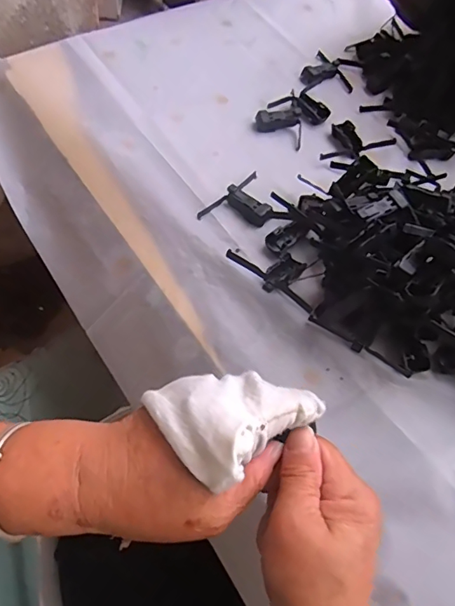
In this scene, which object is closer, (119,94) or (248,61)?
(119,94)

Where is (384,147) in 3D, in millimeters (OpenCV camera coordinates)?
(166, -165, 508)

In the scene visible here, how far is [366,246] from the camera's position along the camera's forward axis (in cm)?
36.2

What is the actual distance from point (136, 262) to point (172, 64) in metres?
0.30

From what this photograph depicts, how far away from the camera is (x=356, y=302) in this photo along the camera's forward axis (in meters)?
0.36

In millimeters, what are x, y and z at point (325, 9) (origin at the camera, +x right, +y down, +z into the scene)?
(137, -414, 677)

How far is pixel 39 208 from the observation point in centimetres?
47.2

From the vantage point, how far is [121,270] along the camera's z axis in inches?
16.67

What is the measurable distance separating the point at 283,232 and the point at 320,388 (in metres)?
0.14

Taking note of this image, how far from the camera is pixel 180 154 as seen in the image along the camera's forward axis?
488mm

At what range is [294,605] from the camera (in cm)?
22.7

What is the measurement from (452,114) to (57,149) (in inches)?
16.49

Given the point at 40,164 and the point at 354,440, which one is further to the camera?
the point at 40,164

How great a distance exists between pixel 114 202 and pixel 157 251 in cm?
7.0

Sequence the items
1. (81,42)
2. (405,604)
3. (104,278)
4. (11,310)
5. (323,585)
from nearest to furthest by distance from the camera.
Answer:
(323,585) → (405,604) → (104,278) → (81,42) → (11,310)

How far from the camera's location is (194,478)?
0.745ft

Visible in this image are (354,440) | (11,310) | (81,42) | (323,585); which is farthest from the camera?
(11,310)

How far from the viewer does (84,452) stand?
24.2 cm

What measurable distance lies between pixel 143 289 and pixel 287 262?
4.86 inches

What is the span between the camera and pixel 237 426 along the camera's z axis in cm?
21.7

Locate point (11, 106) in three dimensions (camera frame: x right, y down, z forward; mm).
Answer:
(-229, -209, 510)

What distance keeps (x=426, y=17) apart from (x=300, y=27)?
0.529 feet

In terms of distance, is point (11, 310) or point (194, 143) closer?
point (194, 143)
